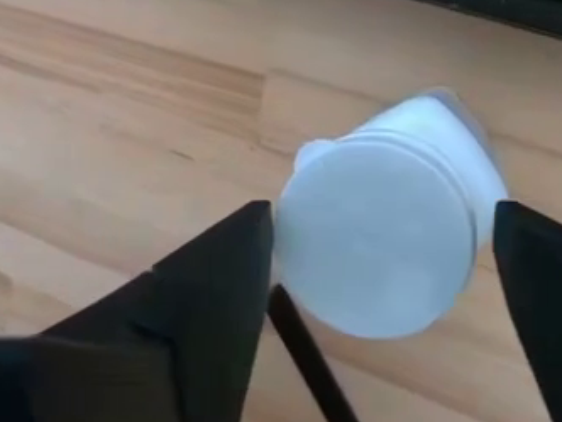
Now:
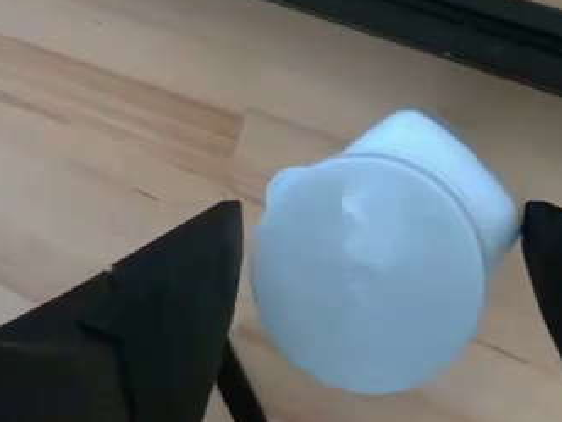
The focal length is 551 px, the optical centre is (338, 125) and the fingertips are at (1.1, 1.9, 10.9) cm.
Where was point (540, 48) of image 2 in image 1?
out of view
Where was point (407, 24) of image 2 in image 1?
out of view
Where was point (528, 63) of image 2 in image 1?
[534, 11]
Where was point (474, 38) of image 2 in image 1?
out of view
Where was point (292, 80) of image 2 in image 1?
[310, 39]
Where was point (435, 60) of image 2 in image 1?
[444, 12]
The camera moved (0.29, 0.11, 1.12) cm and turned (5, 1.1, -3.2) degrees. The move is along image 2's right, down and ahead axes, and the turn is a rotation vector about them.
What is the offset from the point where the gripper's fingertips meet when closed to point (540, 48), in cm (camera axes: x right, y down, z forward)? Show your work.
In image 1: out of view, so can't triangulate
Depth by eye ≈ 14.6 cm
Right of the camera = (x − centre x) × depth / focal length = (540 − 338) × 14.6 / 551 = 5.4 cm
Down from the camera = (y − centre y) × depth / focal length = (48 − 125) × 14.6 / 551 = -2.0 cm
From the fingertips = (right, down, depth) − fingertips = (5.4, -2.0, 14.6) − (1.1, 1.9, 10.9) = (4.3, -3.9, 3.7) cm
Between the fingers? no
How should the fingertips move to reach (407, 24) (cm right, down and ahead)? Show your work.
In image 1: out of view, so can't triangulate
Depth by eye ≈ 15.6 cm
Right of the camera = (x − centre x) × depth / focal length = (407 − 338) × 15.6 / 551 = 2.0 cm
Down from the camera = (y − centre y) × depth / focal length = (24 − 125) × 15.6 / 551 = -2.9 cm
From the fingertips = (right, down, depth) − fingertips = (2.0, -2.9, 15.6) − (1.1, 1.9, 10.9) = (0.9, -4.8, 4.7) cm
Between the fingers? no
